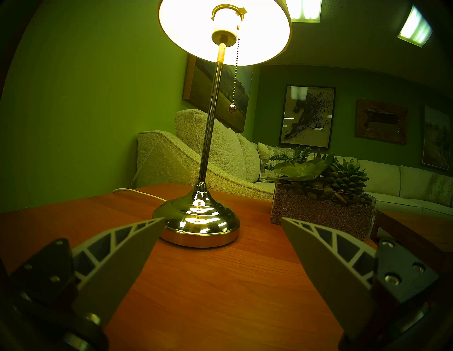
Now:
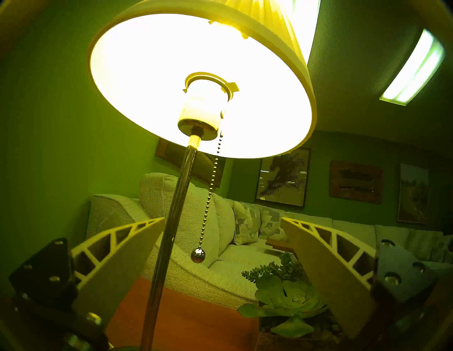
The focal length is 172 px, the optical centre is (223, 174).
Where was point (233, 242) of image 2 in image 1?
[259, 180]
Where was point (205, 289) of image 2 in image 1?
[236, 188]
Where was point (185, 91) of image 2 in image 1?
[212, 18]
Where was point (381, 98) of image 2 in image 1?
[399, 37]
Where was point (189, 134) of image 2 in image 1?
[218, 43]
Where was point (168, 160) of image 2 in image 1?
[193, 103]
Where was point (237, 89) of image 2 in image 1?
[246, 12]
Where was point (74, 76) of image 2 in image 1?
[107, 34]
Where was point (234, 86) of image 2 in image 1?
[244, 10]
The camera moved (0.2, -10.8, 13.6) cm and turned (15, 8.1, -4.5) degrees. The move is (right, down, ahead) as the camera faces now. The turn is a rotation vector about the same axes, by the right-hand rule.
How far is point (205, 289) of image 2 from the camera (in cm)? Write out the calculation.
Match in image 1: (236, 188)
Lens distortion: too large to triangulate
Estimated depth ≈ 44.3 cm
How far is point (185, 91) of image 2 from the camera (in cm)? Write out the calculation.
Match in image 1: (212, 18)
Lens distortion: too large to triangulate
Estimated depth ≈ 18.5 cm
